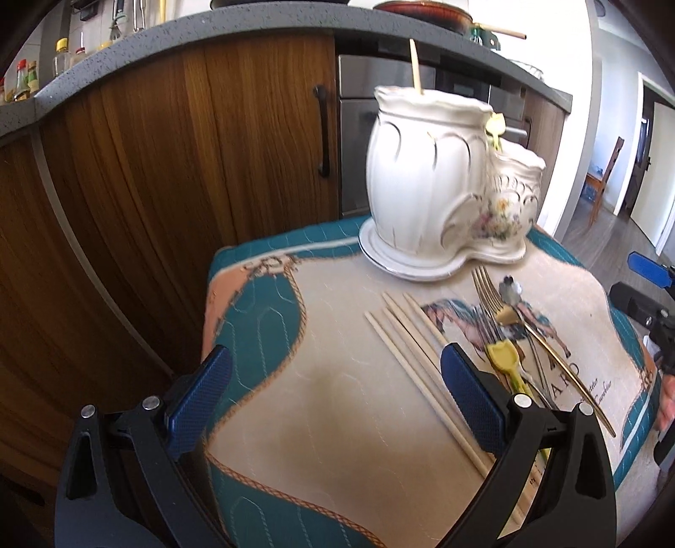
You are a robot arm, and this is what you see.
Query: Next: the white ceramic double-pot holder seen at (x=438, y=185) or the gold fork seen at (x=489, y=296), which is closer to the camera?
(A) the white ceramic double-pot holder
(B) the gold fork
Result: A
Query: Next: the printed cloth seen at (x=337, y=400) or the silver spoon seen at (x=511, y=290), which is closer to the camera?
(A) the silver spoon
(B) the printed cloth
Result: B
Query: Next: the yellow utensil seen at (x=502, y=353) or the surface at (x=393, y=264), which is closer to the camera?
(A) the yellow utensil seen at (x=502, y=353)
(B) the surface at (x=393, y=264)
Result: A
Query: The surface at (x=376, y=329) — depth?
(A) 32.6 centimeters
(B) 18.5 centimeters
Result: B
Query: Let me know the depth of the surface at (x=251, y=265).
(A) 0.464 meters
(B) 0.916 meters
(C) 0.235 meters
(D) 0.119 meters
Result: C
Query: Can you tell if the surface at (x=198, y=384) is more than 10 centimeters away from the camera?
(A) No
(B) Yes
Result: A
